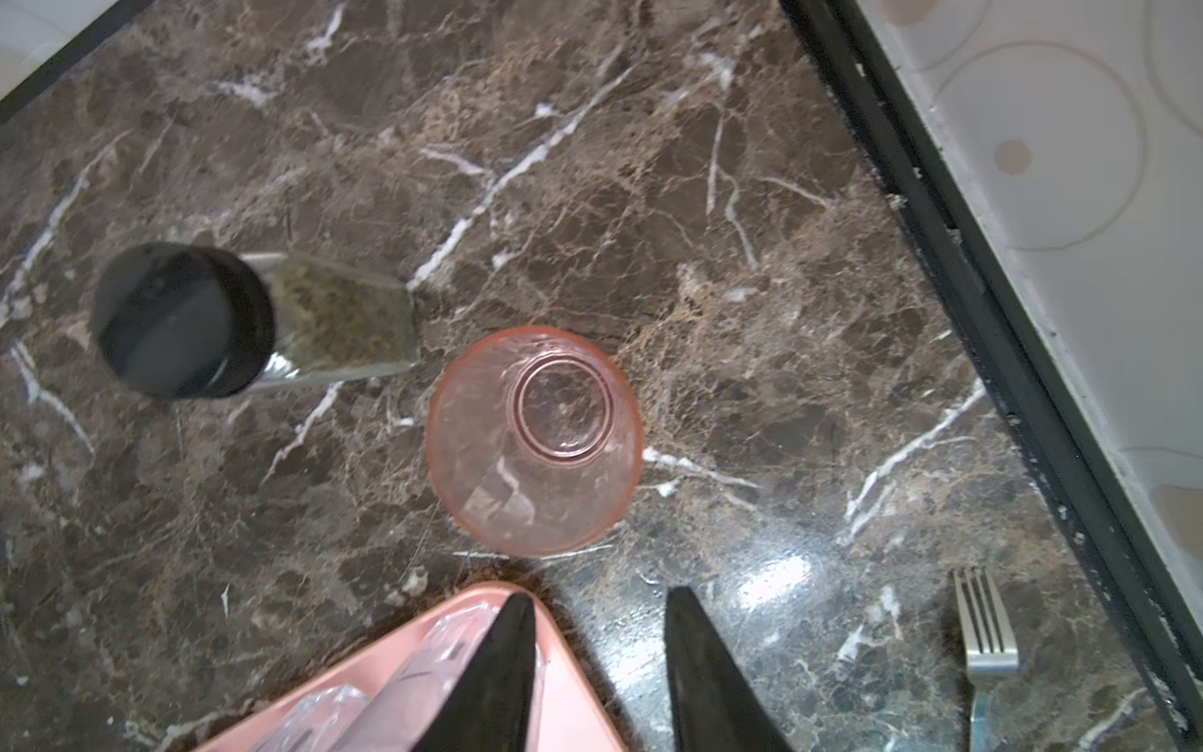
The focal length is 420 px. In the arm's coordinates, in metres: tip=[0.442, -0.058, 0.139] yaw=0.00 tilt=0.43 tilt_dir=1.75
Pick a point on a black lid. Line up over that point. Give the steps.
Black lid: pixel (182, 311)
Spot straight below the gripper: (615, 463)
Gap right in the picture: about -0.114 m
Gap up in the picture: about 0.064 m
Picture right, in the arm's axes = (cos(yaw), sin(yaw)) = (cos(0.00), sin(0.00)) = (1.000, 0.000)
Picture up, in the arm's axes = (-sin(yaw), cos(yaw)) = (0.000, 1.000)
Move = gap right * picture right + gap up * picture up = -0.114 * (1.000, 0.000) + 0.064 * (0.000, 1.000) = (-0.114, 0.064) m
Goal = tip + move = (0.442, -0.058) + (-0.114, 0.064) = (0.328, 0.006) m
Distance to move = sqrt((-0.114)^2 + 0.064^2) = 0.131 m
Lined up to begin with (within 0.02 m)? 0.131 >= 0.02, so no
